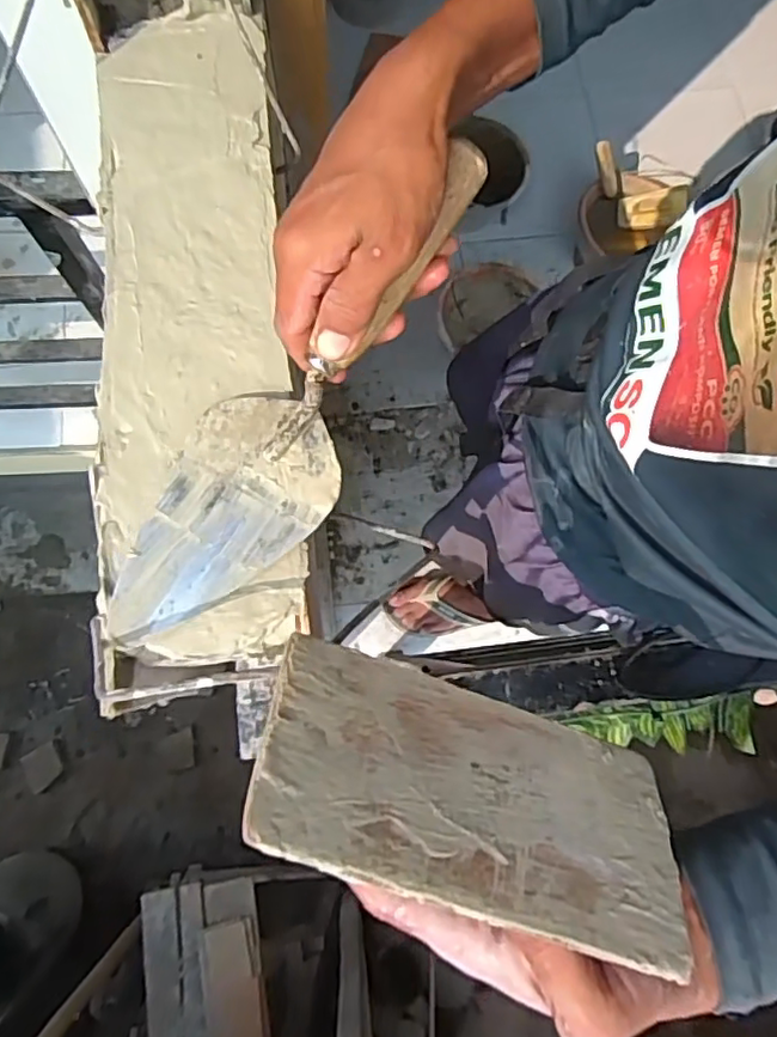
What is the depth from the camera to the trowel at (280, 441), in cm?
37.9
